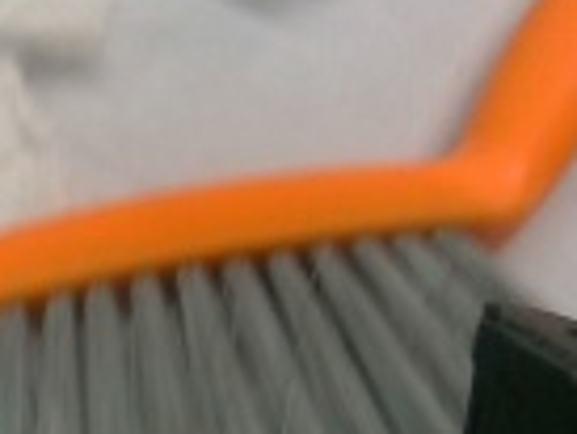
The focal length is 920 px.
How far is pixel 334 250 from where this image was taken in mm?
167

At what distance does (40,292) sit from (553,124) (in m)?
0.109

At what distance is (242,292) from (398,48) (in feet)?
0.304

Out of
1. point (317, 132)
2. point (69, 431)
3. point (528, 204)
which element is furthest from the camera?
point (317, 132)

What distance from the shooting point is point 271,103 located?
20.9 centimetres

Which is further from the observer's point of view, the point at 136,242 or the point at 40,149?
the point at 40,149

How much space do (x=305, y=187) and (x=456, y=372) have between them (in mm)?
43

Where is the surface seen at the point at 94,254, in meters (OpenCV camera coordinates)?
(-0.033, 0.006, 0.154)

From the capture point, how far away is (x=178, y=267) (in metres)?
0.158

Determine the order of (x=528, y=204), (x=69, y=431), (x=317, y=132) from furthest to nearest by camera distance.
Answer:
1. (x=317, y=132)
2. (x=528, y=204)
3. (x=69, y=431)

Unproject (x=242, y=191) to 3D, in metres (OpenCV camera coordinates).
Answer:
(-0.009, -0.004, 0.166)

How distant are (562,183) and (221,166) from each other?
0.072 metres

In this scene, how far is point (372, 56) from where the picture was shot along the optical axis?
0.736ft

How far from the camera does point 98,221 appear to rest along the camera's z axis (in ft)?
0.516

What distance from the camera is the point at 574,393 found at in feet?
0.279

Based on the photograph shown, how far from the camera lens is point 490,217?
0.592ft

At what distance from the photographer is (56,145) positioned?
0.190 meters

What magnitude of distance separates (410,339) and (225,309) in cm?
3.0

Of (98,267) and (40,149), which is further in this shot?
(40,149)

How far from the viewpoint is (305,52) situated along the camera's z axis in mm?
221

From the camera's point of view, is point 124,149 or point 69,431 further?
point 124,149

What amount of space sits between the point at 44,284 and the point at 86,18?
0.230 ft

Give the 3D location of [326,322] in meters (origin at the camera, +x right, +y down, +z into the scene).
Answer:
(0.006, 0.018, 0.156)
